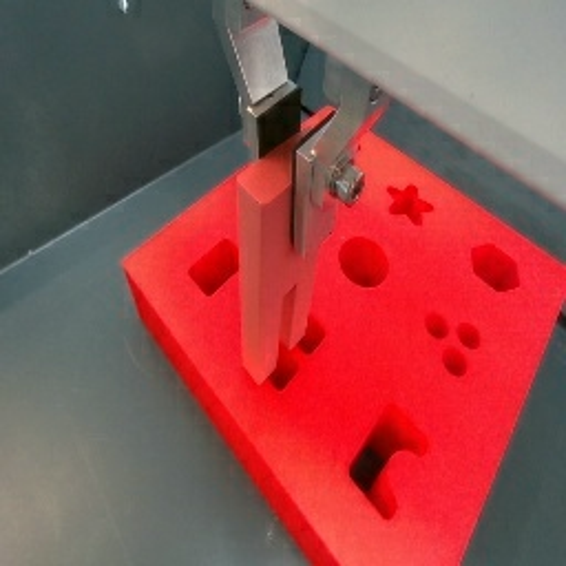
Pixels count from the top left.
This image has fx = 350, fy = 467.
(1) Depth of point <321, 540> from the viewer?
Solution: 0.159 metres
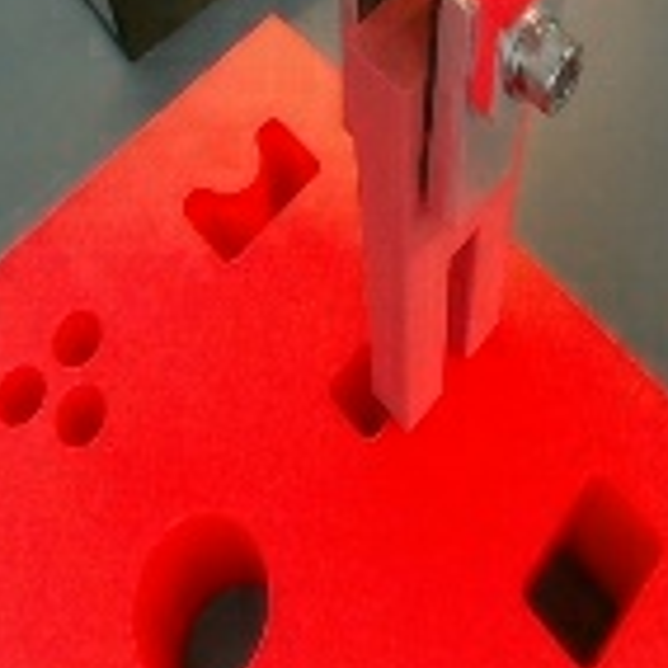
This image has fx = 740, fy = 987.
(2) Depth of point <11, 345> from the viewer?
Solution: 0.229 metres
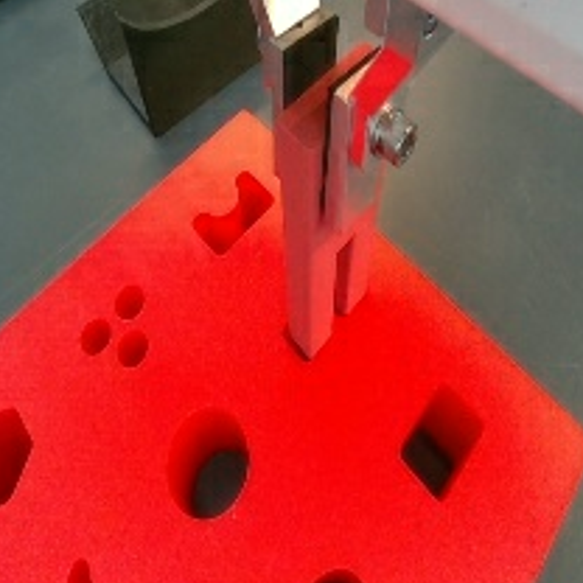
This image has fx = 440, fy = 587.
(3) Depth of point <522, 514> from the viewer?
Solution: 0.179 metres
